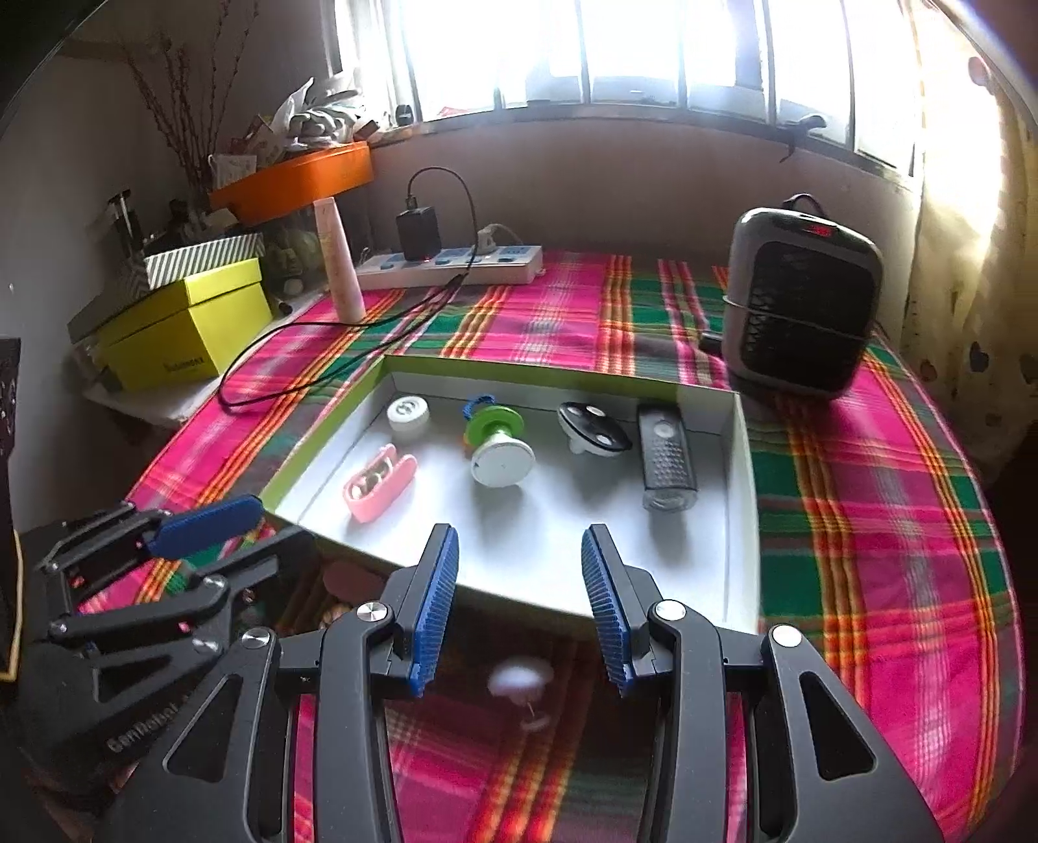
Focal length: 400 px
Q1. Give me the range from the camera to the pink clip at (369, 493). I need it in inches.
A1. 8.2 inches

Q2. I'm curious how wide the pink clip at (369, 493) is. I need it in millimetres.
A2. 25 millimetres

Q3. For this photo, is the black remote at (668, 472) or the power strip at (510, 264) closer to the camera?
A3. The black remote

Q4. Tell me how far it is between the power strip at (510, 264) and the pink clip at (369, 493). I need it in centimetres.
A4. 31.2 centimetres

